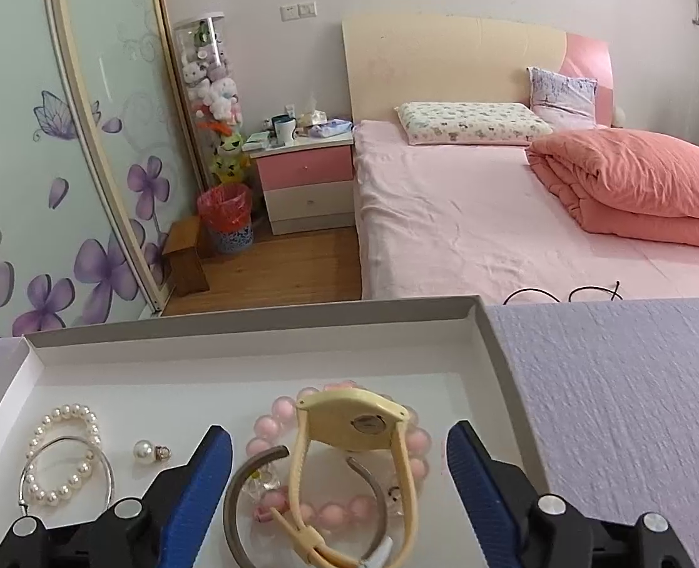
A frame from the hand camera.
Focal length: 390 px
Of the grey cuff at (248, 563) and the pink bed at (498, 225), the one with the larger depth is the pink bed.
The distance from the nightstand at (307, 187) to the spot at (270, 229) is 337 millimeters.
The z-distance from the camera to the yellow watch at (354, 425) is 153 millimeters.
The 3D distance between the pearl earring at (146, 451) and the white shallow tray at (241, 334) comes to 88 millimeters.
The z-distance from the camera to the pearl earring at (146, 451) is 165 millimeters.
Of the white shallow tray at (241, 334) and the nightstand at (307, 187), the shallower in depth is the white shallow tray.
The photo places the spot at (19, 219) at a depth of 784 millimeters.
